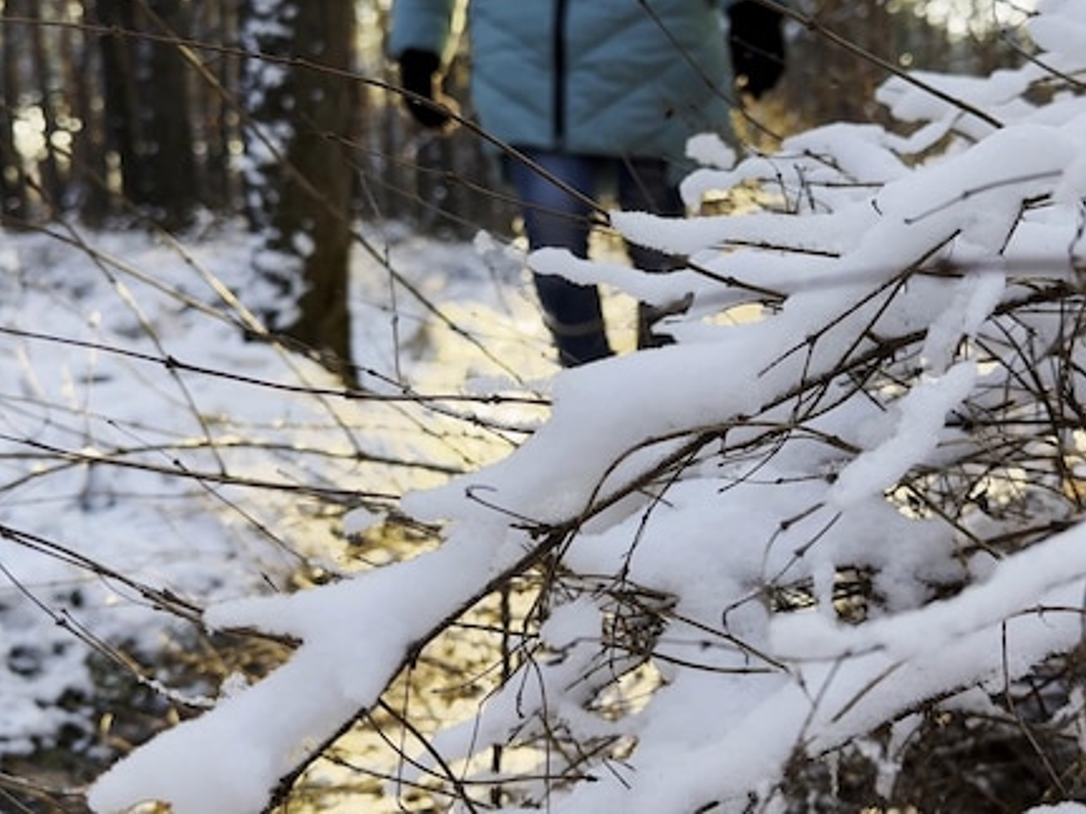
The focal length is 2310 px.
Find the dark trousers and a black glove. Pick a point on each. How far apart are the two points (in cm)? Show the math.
Dark trousers: pixel (570, 230), depth: about 439.0 cm
Black glove: pixel (757, 46), depth: about 428.5 cm
Difference across the image: about 48.4 cm
Depth difference = 439.0 - 428.5 = 10.5 cm
Distance = sqrt(difference across the image^2 + depth difference^2) = sqrt(48.4^2 + 10.5^2) = 49.5 cm
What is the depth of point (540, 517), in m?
2.776
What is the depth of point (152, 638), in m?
4.390
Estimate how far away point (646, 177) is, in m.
4.568
